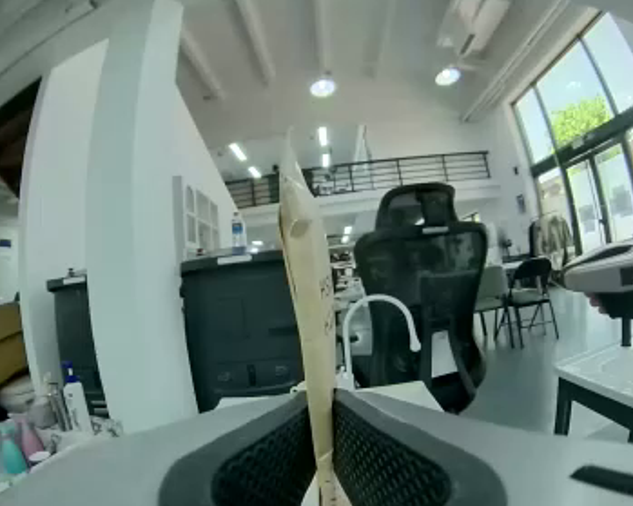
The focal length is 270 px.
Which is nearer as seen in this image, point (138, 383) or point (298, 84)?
point (138, 383)

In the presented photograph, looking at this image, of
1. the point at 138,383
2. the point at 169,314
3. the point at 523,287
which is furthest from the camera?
the point at 523,287

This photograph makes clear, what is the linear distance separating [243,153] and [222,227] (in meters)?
3.423

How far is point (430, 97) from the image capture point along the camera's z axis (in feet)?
18.526

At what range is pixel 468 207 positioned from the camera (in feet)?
18.867

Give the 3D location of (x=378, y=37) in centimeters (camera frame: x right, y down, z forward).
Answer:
(118.8, -412.3, 439.0)

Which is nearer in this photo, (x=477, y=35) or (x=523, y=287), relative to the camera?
(x=523, y=287)

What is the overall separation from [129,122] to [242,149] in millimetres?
5576

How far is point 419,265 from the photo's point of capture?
879 millimetres

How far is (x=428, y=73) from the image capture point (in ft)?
17.223

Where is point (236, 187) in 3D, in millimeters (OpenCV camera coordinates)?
(-1800, -1485, 5963)

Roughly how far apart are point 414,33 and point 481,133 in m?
2.866

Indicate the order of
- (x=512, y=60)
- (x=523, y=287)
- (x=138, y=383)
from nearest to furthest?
1. (x=138, y=383)
2. (x=523, y=287)
3. (x=512, y=60)

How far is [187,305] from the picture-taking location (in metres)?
1.012

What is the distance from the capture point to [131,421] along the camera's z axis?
2.321ft

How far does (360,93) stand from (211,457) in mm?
6728

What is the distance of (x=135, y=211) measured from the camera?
0.753 m

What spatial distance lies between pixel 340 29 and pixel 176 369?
570.5 cm

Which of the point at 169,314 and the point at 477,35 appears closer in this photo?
the point at 169,314

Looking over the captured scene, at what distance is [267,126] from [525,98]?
5.526 metres

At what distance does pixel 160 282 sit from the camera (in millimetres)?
851

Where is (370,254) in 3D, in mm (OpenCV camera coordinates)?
(178, 6, 883)

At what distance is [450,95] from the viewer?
18.317 feet
